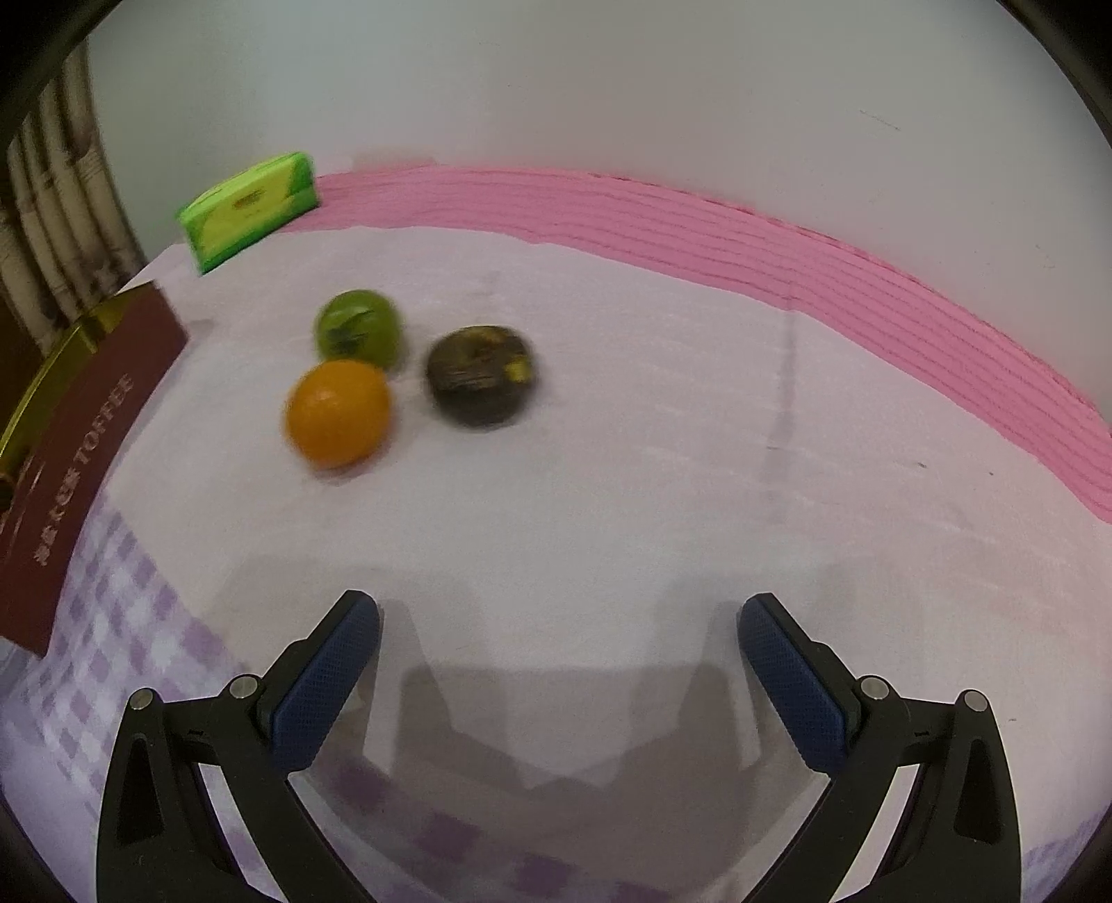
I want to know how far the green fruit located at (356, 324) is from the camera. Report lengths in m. approximately 0.141 m
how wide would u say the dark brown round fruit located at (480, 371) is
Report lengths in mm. approximately 36 mm
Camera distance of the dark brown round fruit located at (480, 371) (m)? approximately 0.136 m
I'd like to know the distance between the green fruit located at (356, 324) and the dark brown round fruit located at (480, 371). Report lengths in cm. approximately 5.5 cm
